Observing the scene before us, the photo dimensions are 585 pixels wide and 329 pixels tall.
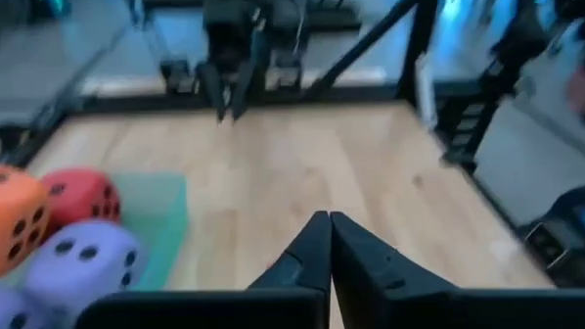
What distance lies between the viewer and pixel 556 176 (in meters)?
1.757

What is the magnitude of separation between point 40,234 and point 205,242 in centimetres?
17.1

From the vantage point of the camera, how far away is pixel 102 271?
29.1 cm

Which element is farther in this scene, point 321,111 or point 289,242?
point 321,111

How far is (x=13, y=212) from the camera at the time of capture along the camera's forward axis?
276mm

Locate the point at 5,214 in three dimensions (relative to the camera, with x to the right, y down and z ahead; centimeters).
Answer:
(-24.3, 4.3, 27.0)

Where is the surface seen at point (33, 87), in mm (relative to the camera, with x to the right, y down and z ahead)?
(-2103, -624, 2598)

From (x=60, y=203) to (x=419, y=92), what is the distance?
2.055 ft

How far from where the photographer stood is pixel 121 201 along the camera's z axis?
425 millimetres

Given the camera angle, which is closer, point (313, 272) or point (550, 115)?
point (313, 272)

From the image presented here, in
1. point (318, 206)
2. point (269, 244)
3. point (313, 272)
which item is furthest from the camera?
point (318, 206)

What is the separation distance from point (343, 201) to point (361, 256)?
402mm

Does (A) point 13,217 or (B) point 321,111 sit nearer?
(A) point 13,217

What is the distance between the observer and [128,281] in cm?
32.2

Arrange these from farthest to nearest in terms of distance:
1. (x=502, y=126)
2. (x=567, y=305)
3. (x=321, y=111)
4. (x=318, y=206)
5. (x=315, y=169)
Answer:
(x=502, y=126) → (x=321, y=111) → (x=315, y=169) → (x=318, y=206) → (x=567, y=305)

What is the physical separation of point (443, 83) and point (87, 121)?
2.525 ft

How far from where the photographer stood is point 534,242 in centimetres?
39.3

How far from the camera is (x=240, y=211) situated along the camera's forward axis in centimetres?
45.1

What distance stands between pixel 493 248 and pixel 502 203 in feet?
0.319

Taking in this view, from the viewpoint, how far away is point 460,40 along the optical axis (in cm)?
322.5

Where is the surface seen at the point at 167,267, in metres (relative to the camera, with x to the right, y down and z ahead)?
(-0.147, 0.122, 0.375)

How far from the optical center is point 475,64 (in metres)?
2.745

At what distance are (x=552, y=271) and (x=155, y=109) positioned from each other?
2.319 ft
